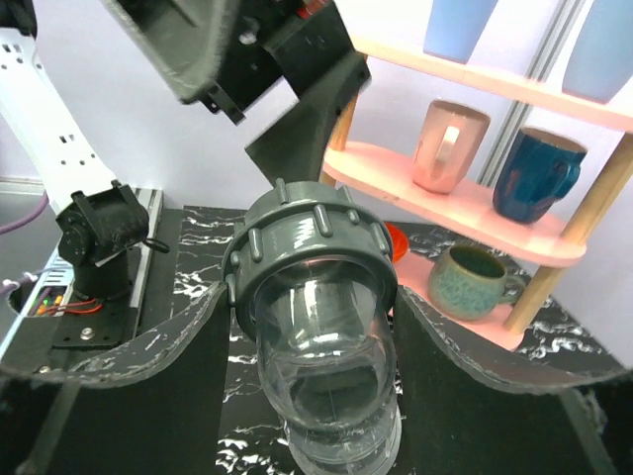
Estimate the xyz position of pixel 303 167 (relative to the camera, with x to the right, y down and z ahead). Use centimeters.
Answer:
(-1.0, -4.3, 22.5)

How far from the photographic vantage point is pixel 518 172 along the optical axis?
48.5cm

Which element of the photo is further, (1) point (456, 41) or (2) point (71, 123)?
(1) point (456, 41)

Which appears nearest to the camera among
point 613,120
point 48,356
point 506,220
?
point 613,120

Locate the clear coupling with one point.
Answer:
(331,396)

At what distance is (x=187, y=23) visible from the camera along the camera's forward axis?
0.152 m

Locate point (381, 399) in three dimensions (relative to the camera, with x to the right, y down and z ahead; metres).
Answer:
(0.020, 0.053, 0.130)

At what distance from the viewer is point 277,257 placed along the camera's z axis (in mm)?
123

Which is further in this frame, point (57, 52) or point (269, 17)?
point (57, 52)

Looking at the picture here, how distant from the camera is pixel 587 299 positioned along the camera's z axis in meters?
0.691

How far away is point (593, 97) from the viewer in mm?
429

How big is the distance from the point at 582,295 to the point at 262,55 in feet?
2.374

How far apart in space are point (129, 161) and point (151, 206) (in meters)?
0.100

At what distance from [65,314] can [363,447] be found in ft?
1.508

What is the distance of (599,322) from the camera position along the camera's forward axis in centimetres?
66.9

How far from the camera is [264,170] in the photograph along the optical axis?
23.9 cm

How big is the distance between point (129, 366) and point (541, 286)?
1.896ft

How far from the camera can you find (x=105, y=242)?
413 mm
